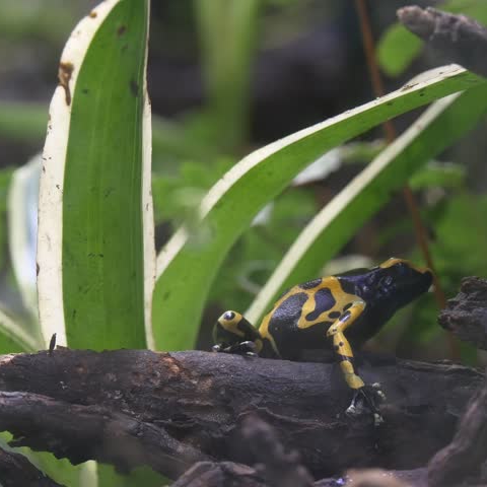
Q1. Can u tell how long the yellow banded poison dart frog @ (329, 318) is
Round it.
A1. close to 4 cm

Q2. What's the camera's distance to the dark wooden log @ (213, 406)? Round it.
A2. Approximately 19 cm.

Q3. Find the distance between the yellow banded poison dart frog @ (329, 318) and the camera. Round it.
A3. The yellow banded poison dart frog @ (329, 318) sits about 20 cm away.

